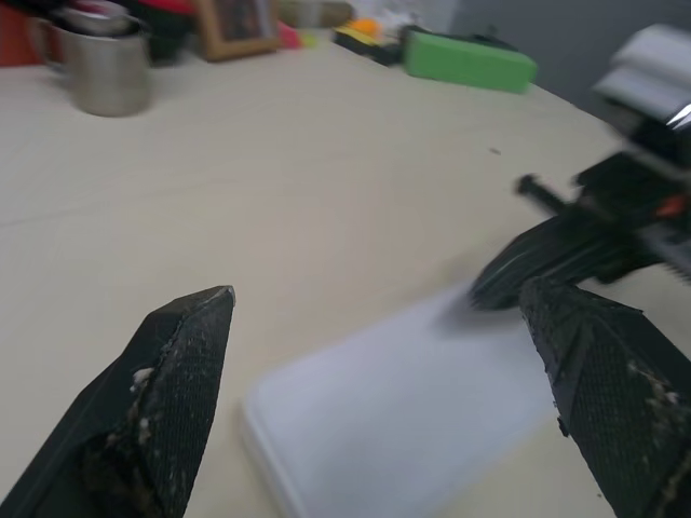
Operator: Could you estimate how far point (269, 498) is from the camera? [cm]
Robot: 18.8 cm
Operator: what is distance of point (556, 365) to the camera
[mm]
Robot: 84 mm
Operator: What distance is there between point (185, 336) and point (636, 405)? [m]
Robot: 0.072 m
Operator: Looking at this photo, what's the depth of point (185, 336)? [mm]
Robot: 73 mm
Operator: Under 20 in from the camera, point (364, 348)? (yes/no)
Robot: yes
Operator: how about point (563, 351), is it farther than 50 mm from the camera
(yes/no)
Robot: yes
